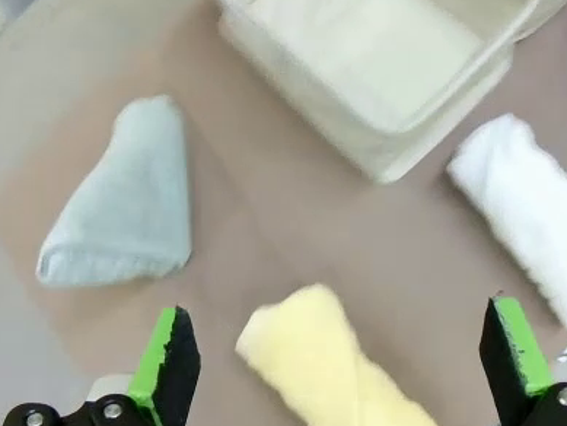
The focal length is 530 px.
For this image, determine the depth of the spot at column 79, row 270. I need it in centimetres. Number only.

38.7

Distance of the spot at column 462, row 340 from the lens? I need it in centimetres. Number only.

52.0

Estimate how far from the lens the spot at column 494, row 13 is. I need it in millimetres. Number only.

501

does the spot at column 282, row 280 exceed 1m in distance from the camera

No

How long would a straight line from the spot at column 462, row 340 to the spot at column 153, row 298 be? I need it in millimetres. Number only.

331

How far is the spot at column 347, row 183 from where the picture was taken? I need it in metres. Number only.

0.556

